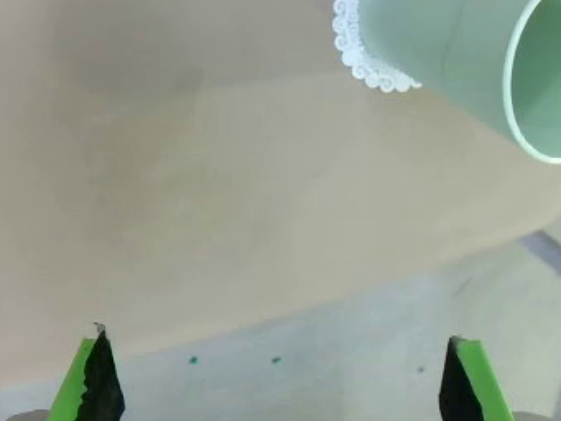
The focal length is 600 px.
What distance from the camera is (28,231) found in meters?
0.348

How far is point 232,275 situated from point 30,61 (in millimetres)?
196

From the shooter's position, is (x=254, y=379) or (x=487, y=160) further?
(x=254, y=379)

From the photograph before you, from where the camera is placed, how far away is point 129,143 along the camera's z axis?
1.136 ft

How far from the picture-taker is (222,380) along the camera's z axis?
137.1 cm

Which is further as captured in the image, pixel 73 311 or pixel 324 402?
pixel 324 402

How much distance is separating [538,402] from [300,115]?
1.897m

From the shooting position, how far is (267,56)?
350 millimetres

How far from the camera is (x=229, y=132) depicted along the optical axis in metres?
0.364

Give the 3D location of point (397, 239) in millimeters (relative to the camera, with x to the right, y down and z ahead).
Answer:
(88, 22, 441)

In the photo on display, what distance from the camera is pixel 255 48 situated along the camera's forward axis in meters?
0.346

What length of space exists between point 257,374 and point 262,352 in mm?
65

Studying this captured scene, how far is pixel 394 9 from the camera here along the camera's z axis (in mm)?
313

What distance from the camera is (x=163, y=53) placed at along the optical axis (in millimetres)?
330

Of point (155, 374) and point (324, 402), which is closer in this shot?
point (155, 374)

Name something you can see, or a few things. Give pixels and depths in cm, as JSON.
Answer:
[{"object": "mint cup", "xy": [496, 53], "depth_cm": 22.3}]

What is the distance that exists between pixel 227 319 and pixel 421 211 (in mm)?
165

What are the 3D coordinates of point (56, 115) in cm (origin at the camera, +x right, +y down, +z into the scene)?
(-12.9, -5.4, 32.5)
